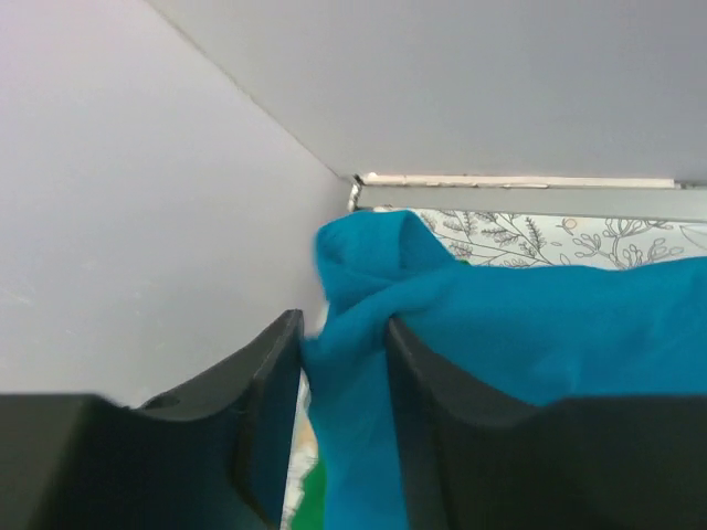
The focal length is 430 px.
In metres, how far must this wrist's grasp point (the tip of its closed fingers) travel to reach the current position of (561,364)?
0.102

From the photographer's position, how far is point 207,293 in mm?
304

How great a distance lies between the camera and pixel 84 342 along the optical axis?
24.2cm

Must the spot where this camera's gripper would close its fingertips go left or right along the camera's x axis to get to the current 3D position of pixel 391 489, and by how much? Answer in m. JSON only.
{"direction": "right", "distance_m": 0.019}

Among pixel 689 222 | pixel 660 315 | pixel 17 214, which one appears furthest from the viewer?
pixel 689 222

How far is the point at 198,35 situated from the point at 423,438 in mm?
276

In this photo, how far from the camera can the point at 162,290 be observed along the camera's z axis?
277 mm

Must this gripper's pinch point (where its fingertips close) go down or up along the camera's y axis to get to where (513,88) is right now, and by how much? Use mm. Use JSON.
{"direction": "up", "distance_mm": 115}

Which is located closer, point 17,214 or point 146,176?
point 17,214

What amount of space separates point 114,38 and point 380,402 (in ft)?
0.787

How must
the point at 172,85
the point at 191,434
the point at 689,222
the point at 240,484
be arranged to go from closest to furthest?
the point at 191,434 < the point at 240,484 < the point at 689,222 < the point at 172,85

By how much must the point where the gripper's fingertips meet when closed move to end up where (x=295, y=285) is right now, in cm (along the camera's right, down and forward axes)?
(-4.1, -0.4, 22.6)

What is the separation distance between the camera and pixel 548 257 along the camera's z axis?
27.6cm

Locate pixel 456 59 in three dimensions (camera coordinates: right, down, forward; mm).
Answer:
(58, -108, 222)

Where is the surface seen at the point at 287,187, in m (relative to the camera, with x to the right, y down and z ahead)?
(-0.047, -0.067, 0.357)

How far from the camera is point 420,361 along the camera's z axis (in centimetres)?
9.7

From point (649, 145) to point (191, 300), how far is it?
29.4 centimetres

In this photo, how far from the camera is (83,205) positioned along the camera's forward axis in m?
0.234

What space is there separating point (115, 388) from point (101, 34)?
7.89 inches

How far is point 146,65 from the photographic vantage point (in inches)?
9.96

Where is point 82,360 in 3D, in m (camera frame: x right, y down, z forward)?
(-0.148, 0.051, 0.241)

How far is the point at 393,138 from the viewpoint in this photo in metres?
0.317

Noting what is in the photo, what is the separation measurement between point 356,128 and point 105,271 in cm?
19.3

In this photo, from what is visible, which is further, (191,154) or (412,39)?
(191,154)

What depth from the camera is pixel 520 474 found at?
0.043 metres

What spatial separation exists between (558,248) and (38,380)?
0.309 metres

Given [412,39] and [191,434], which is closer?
[191,434]
